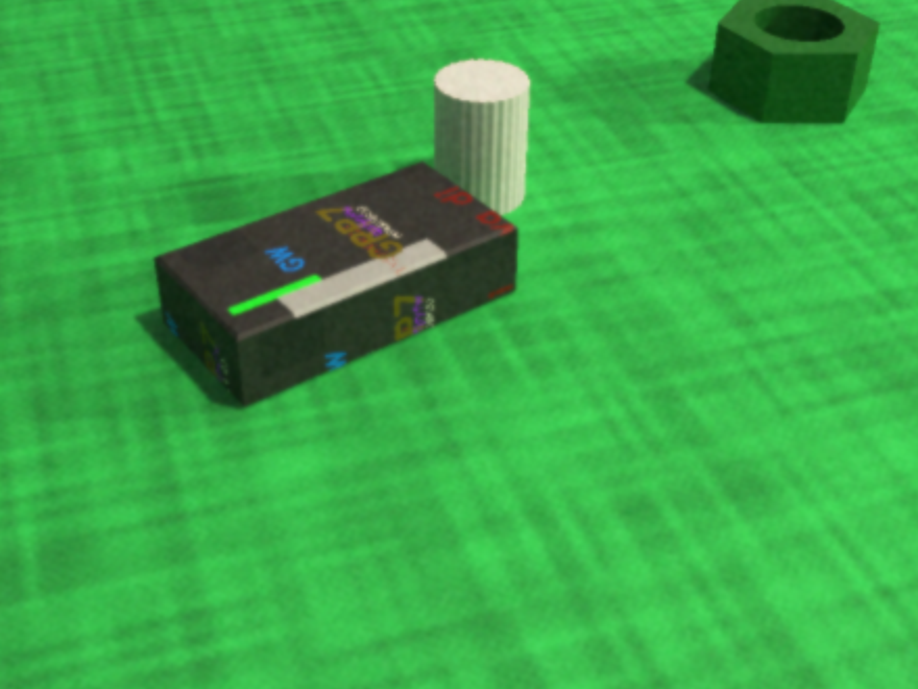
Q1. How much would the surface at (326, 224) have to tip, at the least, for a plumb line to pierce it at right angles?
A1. About 0 deg.

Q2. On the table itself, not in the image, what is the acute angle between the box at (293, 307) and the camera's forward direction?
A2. About 53 deg.

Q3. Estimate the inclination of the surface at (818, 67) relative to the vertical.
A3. About 0 deg.

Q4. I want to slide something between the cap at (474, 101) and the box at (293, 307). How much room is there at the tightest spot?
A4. About 0.3 inches.

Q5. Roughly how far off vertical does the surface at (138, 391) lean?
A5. About 90 deg.

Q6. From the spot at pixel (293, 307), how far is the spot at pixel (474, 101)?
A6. About 2.9 inches.

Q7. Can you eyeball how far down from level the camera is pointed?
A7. About 37 deg.

